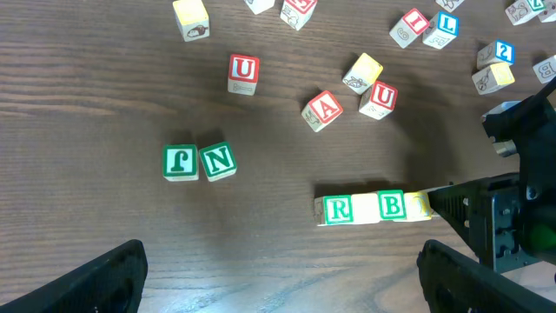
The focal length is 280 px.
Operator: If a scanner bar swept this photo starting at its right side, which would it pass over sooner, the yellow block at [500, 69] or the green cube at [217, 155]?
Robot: The yellow block.
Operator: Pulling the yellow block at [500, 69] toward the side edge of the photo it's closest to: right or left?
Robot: Right.
